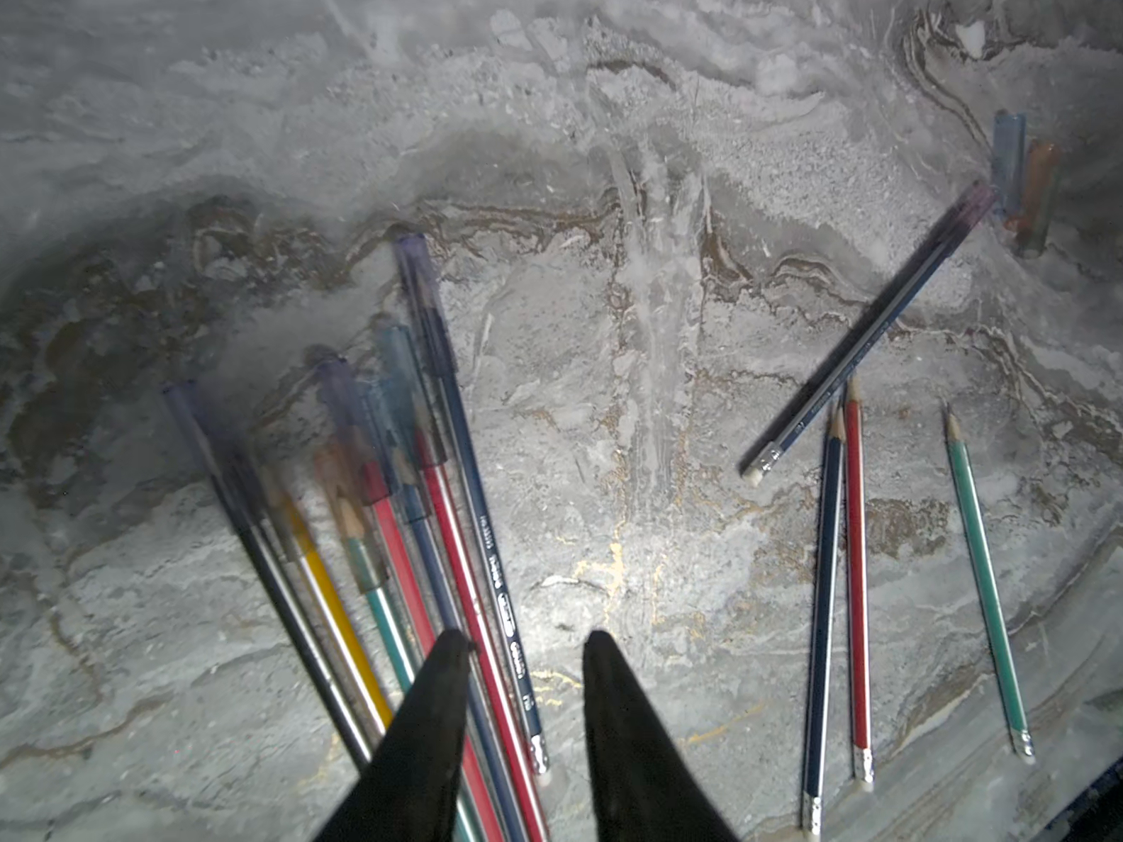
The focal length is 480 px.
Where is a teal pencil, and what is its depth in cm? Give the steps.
Pixel: (1006, 677)
Edge pixels: (948, 412), (1025, 761)
Apparent size = √((1025 - 948)² + (761 - 412)²) = 357 px
Actual size ≈ 18.4 cm
Distance from the camera = focal length · actual size / apparent size = 480 · 18.4 / 357 = 24.7 cm
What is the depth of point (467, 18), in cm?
17.5
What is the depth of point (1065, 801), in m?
0.266
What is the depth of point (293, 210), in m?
0.159
